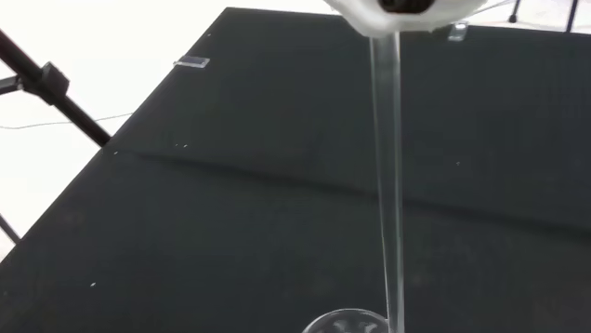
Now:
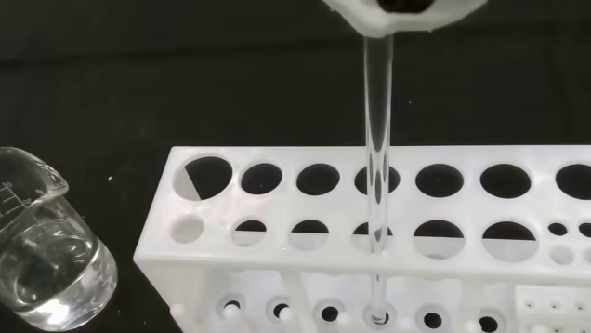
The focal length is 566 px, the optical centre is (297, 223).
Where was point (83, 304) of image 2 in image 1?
out of view
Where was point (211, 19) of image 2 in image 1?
[473, 182]
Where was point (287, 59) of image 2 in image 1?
[553, 241]
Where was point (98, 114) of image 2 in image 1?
[370, 253]
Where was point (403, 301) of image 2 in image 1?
out of view
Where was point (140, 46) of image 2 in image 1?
[406, 194]
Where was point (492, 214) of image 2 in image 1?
out of view
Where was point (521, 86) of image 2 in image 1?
out of view
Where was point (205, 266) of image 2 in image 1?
out of view
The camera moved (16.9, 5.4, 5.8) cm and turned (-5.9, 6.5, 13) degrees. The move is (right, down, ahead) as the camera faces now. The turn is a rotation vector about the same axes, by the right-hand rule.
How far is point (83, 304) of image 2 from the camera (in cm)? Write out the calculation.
Match in image 1: out of view, so can't triangulate
Depth by eye ≈ 34.5 cm
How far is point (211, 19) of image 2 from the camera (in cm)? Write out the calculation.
Match in image 1: (473, 182)
Lens distortion: small
Corrected for the turn = (473, 182) rotated by (5.9, -6.5, -13) degrees = (387, 94)
Shift in x = 387 − 211 = 176 px
Pixels from centre = 387 − 297 = 90 px
Depth = (focal length × move right − pixels from centre × move ahead) / shift = (566 × 16.9 − 90 × 5.8) / 176 = (9565.4 − 522) / 176 = 9043.4 / 176 = 51.4 cm
